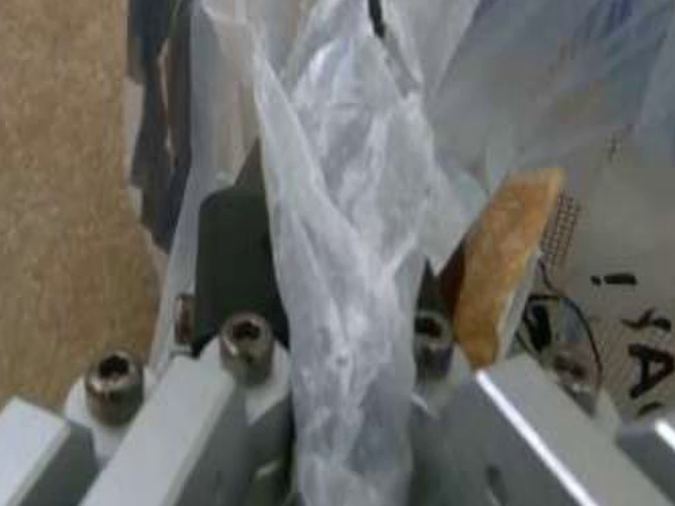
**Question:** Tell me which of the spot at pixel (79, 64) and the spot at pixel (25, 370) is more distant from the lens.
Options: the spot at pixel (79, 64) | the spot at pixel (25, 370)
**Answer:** the spot at pixel (79, 64)

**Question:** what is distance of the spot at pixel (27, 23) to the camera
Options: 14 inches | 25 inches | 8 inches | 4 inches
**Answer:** 14 inches

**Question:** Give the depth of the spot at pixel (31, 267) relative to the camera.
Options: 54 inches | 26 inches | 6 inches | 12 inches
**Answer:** 12 inches

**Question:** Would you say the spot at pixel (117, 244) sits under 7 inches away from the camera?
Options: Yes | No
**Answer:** No

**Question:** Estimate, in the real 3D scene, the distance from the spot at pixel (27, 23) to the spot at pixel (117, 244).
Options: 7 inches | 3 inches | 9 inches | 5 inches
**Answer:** 5 inches

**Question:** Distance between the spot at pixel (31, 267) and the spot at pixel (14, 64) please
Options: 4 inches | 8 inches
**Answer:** 4 inches

